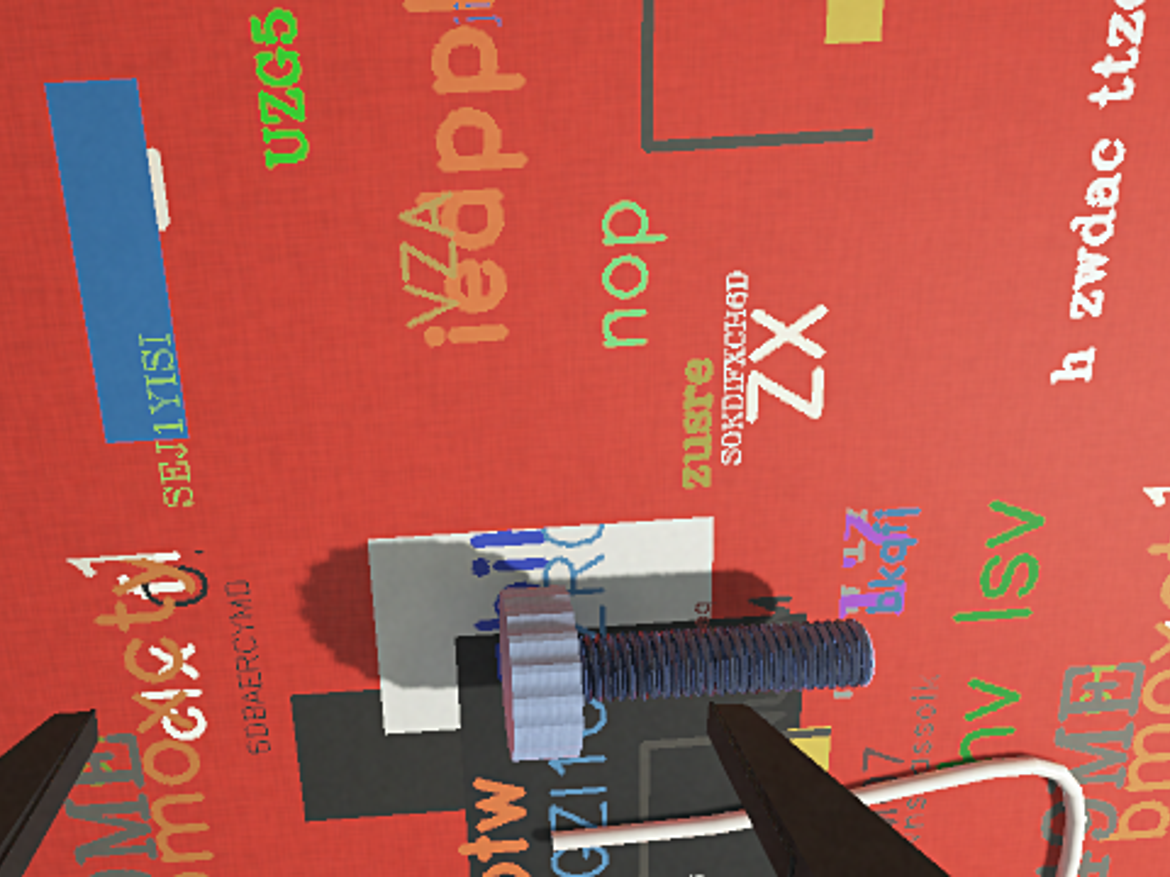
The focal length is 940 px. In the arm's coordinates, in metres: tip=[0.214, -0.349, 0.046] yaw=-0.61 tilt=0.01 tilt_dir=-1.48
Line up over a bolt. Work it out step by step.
Bolt: pixel (652, 666)
Where the gripper would land: (412, 472)
Error right in the picture ≈ 0.068 m
Error up in the picture ≈ -0.048 m
Picture right, in the arm's axes = (cos(yaw), sin(yaw)) = (cos(-0.61), sin(-0.61)) = (0.820, -0.573)
Picture up, in the arm's axes = (-sin(yaw), cos(yaw)) = (0.573, 0.820)
Move = error right × picture right + error up × picture up = 0.068 × (0.820, -0.573) + (-0.048) × (0.573, 0.820) = (0.028, -0.078) m
Goal = tip + move = (0.214, -0.349) + (0.028, -0.078) = (0.242, -0.427) m
Length of the move = √(0.028² + (-0.078)²) = 0.083 m
Lined up before moving (within 0.02 m)? 0.083 ≥ 0.02, so no
